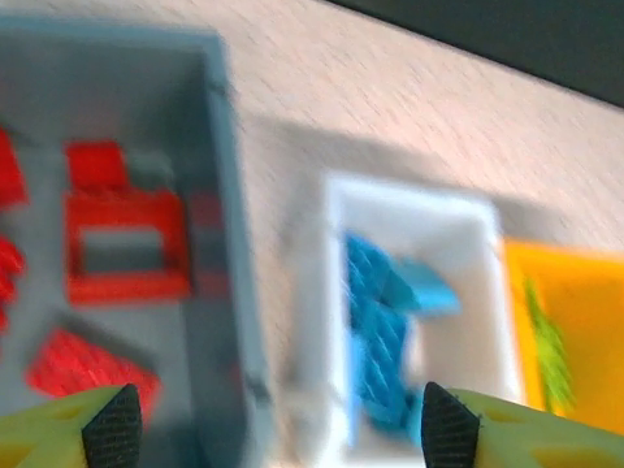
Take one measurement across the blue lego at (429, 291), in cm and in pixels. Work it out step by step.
Physical size: about 4.7 cm
Edge pixels: (386, 279), (457, 300)
Apparent size = sqrt((457 - 386)^2 + (300 - 279)^2) = 74 px
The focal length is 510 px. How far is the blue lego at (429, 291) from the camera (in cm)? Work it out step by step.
Distance from the camera = focal length * physical size / apparent size = 510 * 4.7 / 74 = 32.4 cm
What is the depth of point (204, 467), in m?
0.27
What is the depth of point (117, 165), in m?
0.31
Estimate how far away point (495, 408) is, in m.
0.08
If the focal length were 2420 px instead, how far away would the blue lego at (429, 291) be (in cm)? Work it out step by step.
Distance from the camera = focal length * physical size / apparent size = 2420 * 4.7 / 74 = 153.7 cm
